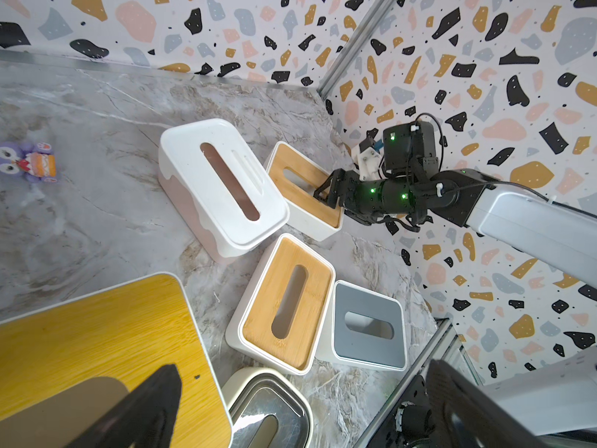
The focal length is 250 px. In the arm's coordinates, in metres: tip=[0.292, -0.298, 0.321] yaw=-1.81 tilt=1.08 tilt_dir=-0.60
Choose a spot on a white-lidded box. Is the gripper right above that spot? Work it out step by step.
White-lidded box: pixel (223, 193)
Going straight down, the gripper lands at: (216, 379)
Offset right in the image ≈ 0.001 m
Offset up in the image ≈ 0.215 m
Image right, in the arm's axes = (cos(yaw), sin(yaw)) = (cos(-1.81), sin(-1.81)) = (-0.237, -0.972)
Image up, in the arm's axes = (-sin(yaw), cos(yaw)) = (0.972, -0.237)
Move = offset right · image right + offset up · image up = 0.001 · (-0.237, -0.972) + 0.215 · (0.972, -0.237) = (0.209, -0.052) m
New position = tip + move = (0.292, -0.298) + (0.209, -0.052) = (0.501, -0.350) m
Distance to move = √(0.209² + (-0.052)²) = 0.215 m
Lined up (within 0.02 m)? 0.215 ≥ 0.02, so no
